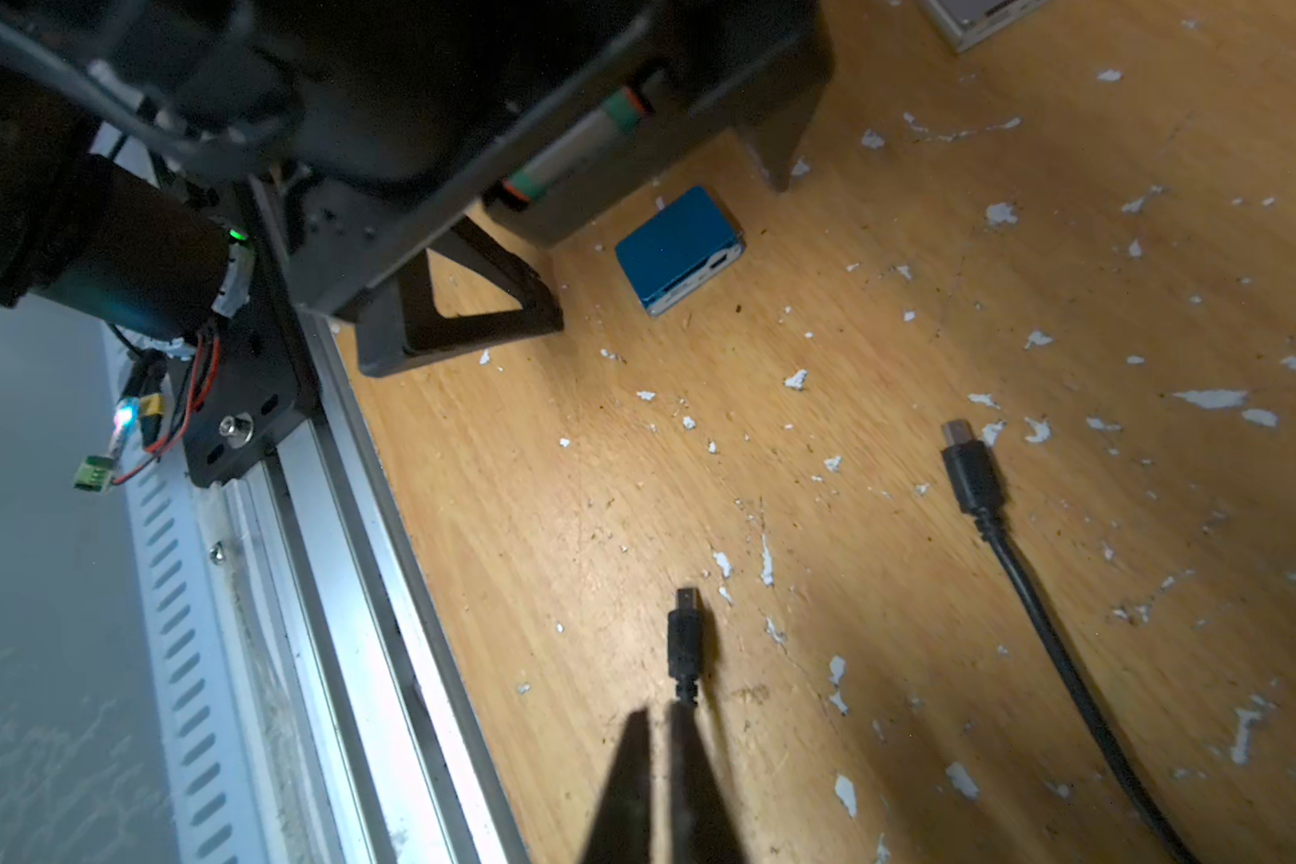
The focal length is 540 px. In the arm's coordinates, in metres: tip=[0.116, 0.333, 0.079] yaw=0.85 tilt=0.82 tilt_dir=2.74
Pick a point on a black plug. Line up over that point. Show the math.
Black plug: at (686, 623)
Where the gripper would land: (648, 737)
Error right in the picture ~ -0.010 m, after correcting for the viewing angle (in raw pixels, the point is right of the landing spot)
Error up in the picture ~ 0.018 m
Picture right, in the arm's axes = (cos(yaw), sin(yaw)) = (cos(0.85), sin(0.85)) = (0.660, 0.751)
Picture up, in the arm's axes = (-sin(yaw), cos(yaw)) = (-0.751, 0.660)
Move = error right * picture right + error up * picture up = -0.010 * (0.660, 0.751) + 0.018 * (-0.751, 0.660) = (-0.020, 0.004) m
Target = tip + move = (0.116, 0.333) + (-0.020, 0.004) = (0.096, 0.337) m
Distance to move = sqrt((-0.020)**2 + 0.004**2) = 0.02040 m
Lined up to begin with (within 0.02 m)? 0.02040 >= 0.02, so no
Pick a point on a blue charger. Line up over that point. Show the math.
Blue charger: at (686, 244)
Where the gripper would land: (648, 737)
Error right in the picture ~ -0.007 m, after correcting for the viewing angle (in raw pixels, the point is right of the landing spot)
Error up in the picture ~ 0.141 m
Picture right, in the arm's axes = (cos(yaw), sin(yaw)) = (cos(0.85), sin(0.85)) = (0.660, 0.751)
Picture up, in the arm's axes = (-sin(yaw), cos(yaw)) = (-0.751, 0.660)
Move = error right * picture right + error up * picture up = -0.007 * (0.660, 0.751) + 0.141 * (-0.751, 0.660) = (-0.111, 0.088) m
Target = tip + move = (0.116, 0.333) + (-0.111, 0.088) = (0.005, 0.421) m
Distance to move = sqrt((-0.111)**2 + 0.088**2) = 0.142 m
Lined up to begin with (within 0.02 m)? 0.142 >= 0.02, so no
